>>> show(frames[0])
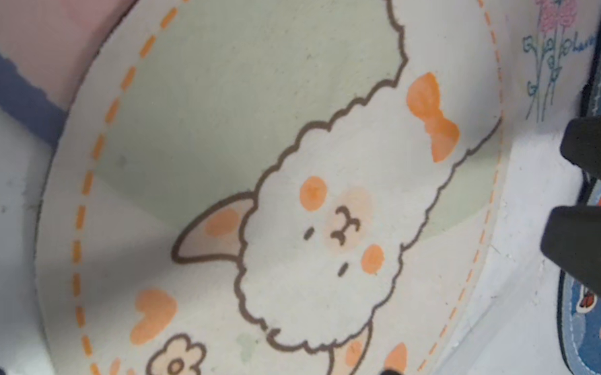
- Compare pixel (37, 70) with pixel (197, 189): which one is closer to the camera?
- pixel (37, 70)
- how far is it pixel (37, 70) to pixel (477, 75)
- 15.1 cm
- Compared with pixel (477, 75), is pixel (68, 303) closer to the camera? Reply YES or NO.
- YES
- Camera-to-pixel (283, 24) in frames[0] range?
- 12.0 cm
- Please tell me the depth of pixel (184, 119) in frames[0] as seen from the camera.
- 10.8 cm
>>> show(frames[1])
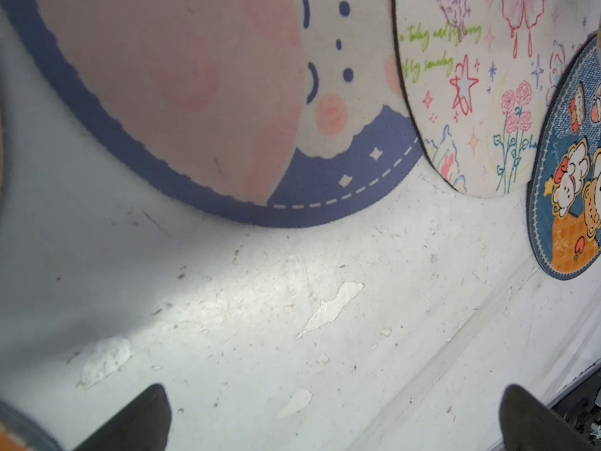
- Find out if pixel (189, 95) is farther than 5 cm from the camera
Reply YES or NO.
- YES
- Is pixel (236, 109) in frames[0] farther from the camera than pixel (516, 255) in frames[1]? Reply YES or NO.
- NO
